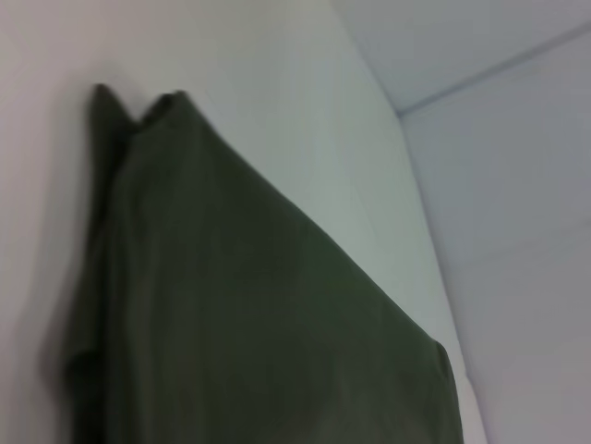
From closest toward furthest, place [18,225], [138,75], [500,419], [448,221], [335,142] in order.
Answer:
[18,225] < [138,75] < [335,142] < [500,419] < [448,221]

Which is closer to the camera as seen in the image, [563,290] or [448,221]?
[563,290]

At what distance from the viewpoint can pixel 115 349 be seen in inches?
8.03

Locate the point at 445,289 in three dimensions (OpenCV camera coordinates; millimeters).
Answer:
(277, 113, 1006)

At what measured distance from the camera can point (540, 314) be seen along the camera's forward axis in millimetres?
908

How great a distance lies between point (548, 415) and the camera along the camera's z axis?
830mm

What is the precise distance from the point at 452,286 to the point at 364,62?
44.7 centimetres

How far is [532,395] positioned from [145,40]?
77.6 cm

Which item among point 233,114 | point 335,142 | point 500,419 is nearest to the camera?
point 233,114

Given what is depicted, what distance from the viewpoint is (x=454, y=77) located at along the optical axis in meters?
1.141

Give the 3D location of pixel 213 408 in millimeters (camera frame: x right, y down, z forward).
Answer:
(-33, 80, 249)

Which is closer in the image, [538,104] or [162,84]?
[162,84]

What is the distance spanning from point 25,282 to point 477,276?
2.956ft

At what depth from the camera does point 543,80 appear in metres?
1.083

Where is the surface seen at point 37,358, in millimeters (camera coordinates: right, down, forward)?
(-86, 45, 194)

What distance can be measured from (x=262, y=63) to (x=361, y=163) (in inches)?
10.28

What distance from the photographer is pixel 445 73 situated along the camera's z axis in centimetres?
113.1

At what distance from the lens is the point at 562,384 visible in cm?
84.1

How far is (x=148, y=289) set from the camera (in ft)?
0.759

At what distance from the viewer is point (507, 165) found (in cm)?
105.3

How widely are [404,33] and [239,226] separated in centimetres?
85.1

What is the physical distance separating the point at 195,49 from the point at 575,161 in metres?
0.814

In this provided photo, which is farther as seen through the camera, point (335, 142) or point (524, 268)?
point (524, 268)
